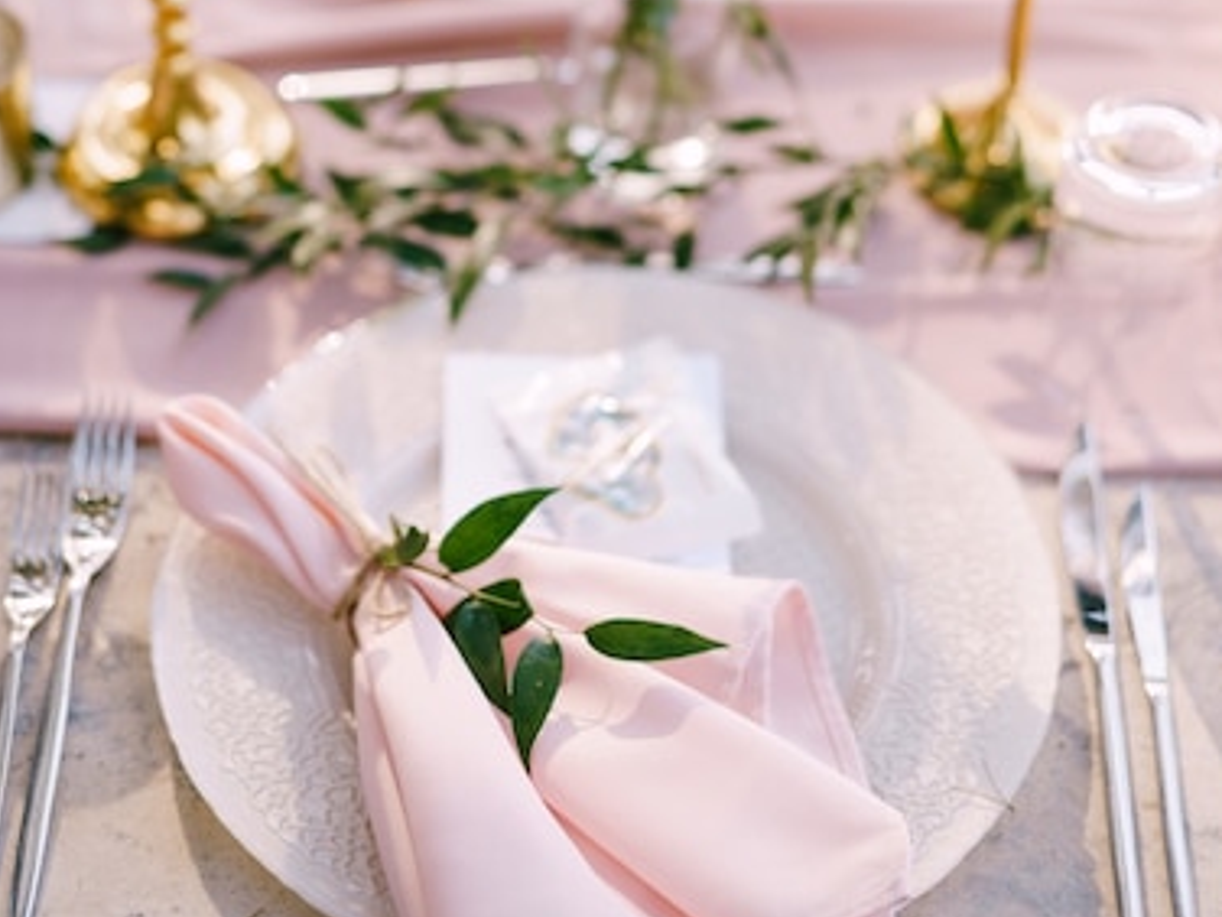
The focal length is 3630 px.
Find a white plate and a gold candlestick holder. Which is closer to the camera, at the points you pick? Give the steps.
White plate: pixel (830, 528), depth: about 137.1 cm
Gold candlestick holder: pixel (170, 99), depth: about 152.7 cm
Comparison: 137.1 < 152.7
Answer: white plate
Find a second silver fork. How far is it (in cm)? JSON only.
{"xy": [82, 564], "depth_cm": 136.3}
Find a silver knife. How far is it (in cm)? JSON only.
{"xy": [1106, 681], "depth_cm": 131.6}
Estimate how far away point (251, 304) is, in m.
1.481
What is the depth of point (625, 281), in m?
1.468
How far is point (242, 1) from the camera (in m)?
1.643
